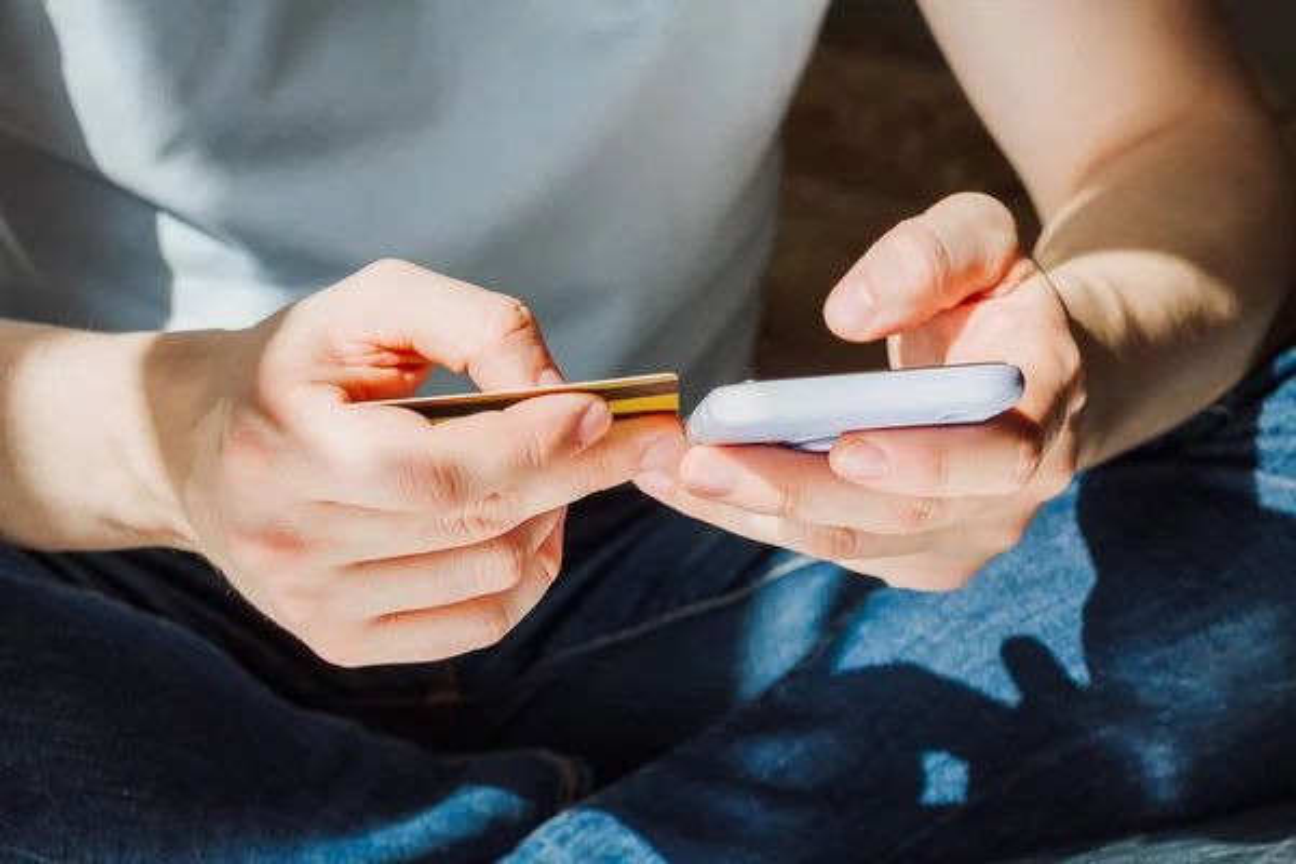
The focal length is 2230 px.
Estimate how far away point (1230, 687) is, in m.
0.72
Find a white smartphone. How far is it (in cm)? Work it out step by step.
Position in the image: (854, 402)
Endpoints: (685, 424), (1022, 385)
Size in pixels = √((1022 − 685)² + (424 − 385)²) = 339 px
Real size ≈ 7.9 cm
Depth = focal length × real size ÷ size in pixels = 2230 × 7.9 ÷ 339 = 52.0 cm
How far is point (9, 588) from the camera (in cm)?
67.5
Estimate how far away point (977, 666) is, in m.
0.72
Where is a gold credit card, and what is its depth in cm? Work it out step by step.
Position in the image: (608, 389)
Endpoints: (368, 402), (679, 392)
Size in pixels = √((679 − 368)² + (402 − 392)²) = 311 px
Real size ≈ 7.6 cm
Depth = focal length × real size ÷ size in pixels = 2230 × 7.6 ÷ 311 = 54.5 cm
